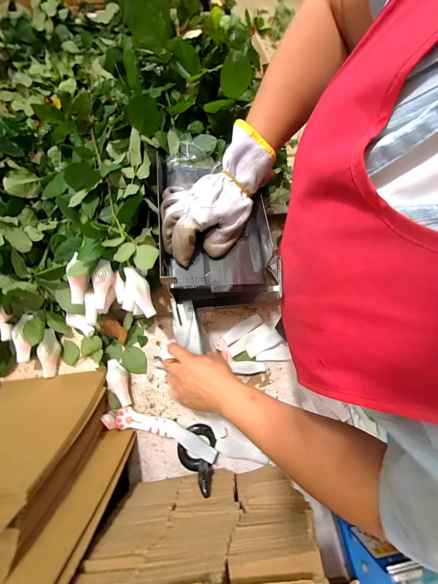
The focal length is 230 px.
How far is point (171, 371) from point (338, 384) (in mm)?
251

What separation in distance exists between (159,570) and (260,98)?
0.516m

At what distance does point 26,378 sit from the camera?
428 millimetres

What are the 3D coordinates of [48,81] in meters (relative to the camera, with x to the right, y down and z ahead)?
(-0.475, -0.589, 0.638)

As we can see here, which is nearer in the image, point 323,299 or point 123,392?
point 323,299

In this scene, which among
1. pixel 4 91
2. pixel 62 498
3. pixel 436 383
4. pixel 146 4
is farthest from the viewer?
pixel 4 91

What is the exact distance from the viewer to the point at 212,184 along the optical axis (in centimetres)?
31.7

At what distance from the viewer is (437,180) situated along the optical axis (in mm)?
124

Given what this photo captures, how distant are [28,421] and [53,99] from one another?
0.803m

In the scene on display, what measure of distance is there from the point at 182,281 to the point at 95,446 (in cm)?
29.9

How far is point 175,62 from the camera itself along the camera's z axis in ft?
1.331

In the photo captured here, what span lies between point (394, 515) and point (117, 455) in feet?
1.130

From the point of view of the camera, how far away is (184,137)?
38.6 cm

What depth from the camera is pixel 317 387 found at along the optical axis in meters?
0.182

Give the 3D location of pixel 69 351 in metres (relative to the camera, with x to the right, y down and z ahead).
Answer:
(-0.293, 0.116, 0.447)

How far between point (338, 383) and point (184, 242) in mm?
231

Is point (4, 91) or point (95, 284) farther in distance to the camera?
point (4, 91)

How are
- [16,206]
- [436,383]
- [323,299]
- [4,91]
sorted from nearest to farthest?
[436,383] < [323,299] < [16,206] < [4,91]

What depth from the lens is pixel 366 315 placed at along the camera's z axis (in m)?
0.143

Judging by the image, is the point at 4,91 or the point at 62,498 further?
the point at 4,91

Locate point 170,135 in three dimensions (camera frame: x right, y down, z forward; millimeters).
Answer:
(-84, -271, 396)

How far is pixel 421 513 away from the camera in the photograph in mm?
159

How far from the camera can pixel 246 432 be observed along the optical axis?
0.281 meters
